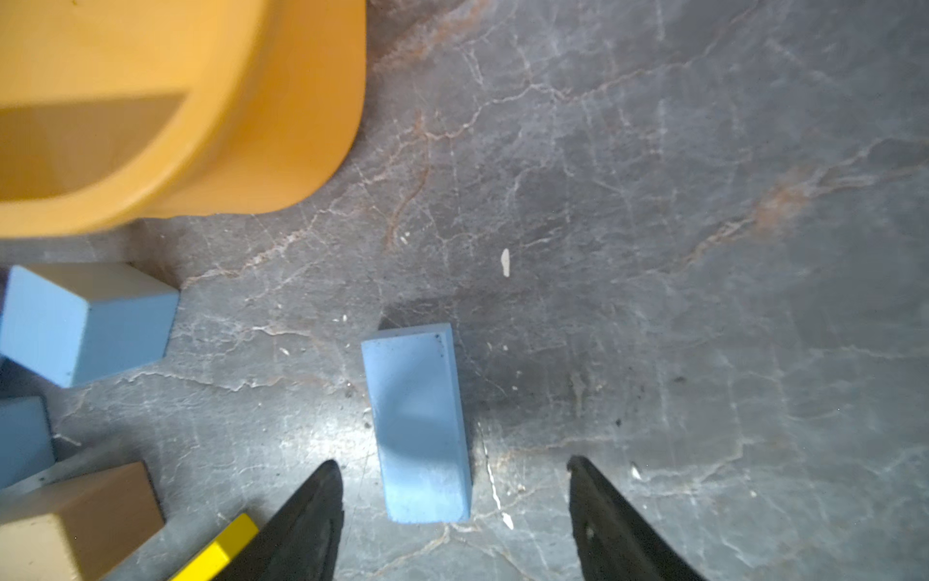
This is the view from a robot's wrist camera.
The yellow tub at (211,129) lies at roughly 5 cm from the camera.
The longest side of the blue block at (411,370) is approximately 6 cm.
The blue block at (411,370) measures 3 cm across.
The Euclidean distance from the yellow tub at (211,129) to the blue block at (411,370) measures 8 cm.
